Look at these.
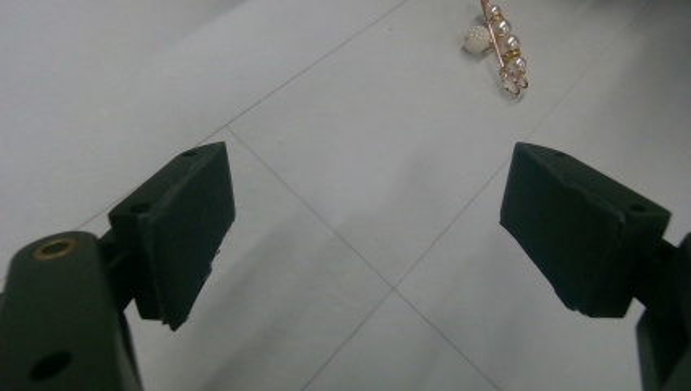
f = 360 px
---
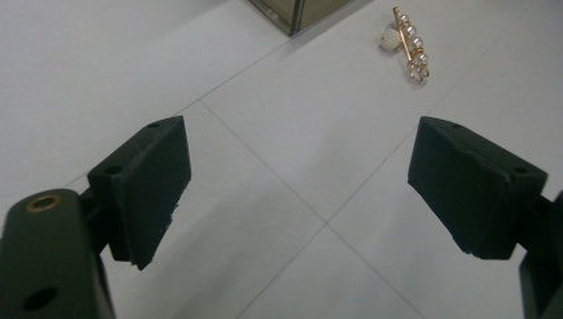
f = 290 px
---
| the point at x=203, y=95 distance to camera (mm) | 157 |
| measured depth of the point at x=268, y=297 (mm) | 115 |
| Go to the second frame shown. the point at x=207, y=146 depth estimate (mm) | 143 |
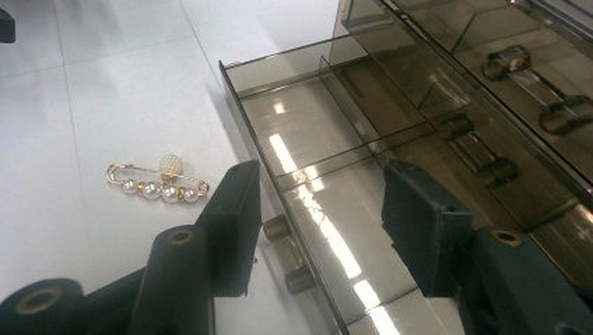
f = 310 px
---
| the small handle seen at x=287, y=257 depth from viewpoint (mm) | 149 |
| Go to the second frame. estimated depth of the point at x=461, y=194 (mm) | 77 |
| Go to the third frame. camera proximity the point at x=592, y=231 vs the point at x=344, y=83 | point at x=592, y=231 |
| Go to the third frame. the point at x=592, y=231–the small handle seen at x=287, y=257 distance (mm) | 116 |
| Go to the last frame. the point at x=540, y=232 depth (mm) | 117 |
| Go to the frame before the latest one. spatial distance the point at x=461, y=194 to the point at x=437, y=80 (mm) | 123 |
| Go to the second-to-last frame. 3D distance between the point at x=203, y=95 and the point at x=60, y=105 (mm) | 72 |
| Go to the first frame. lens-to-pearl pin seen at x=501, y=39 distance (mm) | 166 |
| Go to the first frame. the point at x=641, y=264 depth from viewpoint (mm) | 65 |
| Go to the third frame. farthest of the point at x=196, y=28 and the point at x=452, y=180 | point at x=196, y=28 |
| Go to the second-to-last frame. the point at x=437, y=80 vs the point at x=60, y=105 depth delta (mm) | 28 |
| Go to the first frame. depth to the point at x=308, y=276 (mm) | 123 |
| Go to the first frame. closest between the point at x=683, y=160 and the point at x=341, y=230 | point at x=341, y=230 |
